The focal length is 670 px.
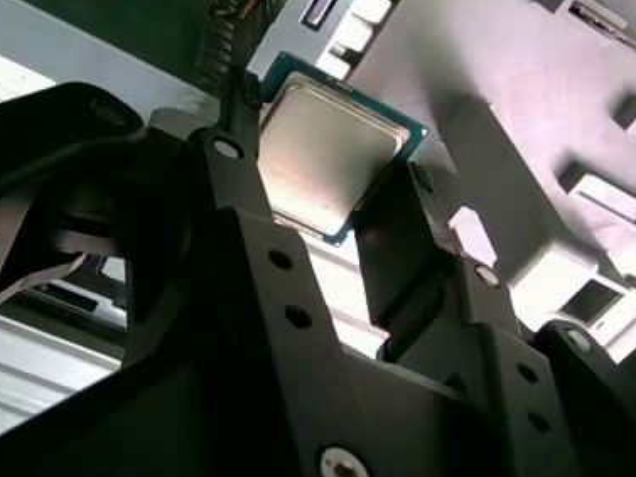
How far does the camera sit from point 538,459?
0.268 ft

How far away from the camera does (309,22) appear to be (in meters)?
0.171

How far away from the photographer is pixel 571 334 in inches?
4.72

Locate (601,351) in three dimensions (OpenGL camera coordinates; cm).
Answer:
(4.9, -1.9, -12.0)

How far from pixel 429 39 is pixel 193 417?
1.023ft

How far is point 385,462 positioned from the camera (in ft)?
0.228

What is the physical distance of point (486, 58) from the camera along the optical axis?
1.169ft

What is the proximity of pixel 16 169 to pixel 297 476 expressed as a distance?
0.054 metres

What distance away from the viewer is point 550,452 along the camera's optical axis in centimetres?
8.4

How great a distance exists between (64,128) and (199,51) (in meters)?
0.129

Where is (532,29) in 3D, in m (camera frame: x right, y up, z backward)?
(0.111, 0.109, -0.349)

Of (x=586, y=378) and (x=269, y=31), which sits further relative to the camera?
(x=269, y=31)

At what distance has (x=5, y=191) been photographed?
0.084m

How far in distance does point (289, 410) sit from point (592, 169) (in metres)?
0.375

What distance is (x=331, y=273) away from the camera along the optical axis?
442 millimetres

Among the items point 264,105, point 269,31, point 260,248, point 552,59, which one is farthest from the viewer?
point 552,59

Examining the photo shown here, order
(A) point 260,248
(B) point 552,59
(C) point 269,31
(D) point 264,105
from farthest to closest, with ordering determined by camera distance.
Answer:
(B) point 552,59 → (C) point 269,31 → (D) point 264,105 → (A) point 260,248

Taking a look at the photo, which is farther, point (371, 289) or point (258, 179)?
point (371, 289)

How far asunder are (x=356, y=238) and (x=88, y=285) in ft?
0.361

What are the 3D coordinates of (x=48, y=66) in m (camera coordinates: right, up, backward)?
(-0.079, 0.050, -0.188)

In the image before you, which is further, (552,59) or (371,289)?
(552,59)

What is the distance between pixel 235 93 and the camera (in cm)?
13.8

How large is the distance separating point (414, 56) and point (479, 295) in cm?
26.2
